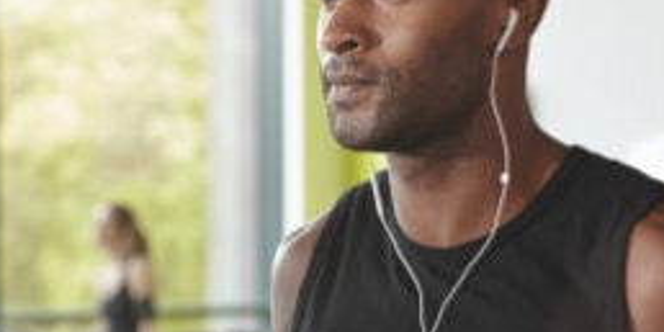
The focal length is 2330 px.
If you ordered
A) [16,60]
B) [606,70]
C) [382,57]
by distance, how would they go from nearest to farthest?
[382,57]
[606,70]
[16,60]

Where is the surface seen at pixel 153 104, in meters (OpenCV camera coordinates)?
(-0.67, -0.23, 8.68)

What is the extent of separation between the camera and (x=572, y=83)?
300cm

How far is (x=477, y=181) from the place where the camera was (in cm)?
161

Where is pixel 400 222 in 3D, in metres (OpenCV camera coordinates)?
(0.05, 0.04, 1.65)

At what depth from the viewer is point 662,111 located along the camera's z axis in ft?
11.7

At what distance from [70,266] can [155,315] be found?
0.39 meters

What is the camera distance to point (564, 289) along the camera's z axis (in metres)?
1.55

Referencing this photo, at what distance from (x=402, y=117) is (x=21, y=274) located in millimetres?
6907

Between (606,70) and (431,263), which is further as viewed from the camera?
(606,70)

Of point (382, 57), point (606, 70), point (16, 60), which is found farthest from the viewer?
point (16, 60)

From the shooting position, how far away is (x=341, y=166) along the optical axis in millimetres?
7615

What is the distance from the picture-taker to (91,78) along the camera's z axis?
27.7 feet

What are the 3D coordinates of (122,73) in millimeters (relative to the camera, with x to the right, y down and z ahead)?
(-771, -341, 8550)

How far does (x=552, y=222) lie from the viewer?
1585 millimetres

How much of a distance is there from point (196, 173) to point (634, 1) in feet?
18.6

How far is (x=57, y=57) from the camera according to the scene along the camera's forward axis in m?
8.36

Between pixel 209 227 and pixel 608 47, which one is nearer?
pixel 608 47

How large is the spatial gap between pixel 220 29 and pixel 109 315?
163 cm

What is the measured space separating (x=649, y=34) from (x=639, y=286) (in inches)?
78.8

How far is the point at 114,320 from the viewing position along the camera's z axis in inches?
301

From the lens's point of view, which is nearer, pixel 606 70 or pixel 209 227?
pixel 606 70

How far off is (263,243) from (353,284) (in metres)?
7.45
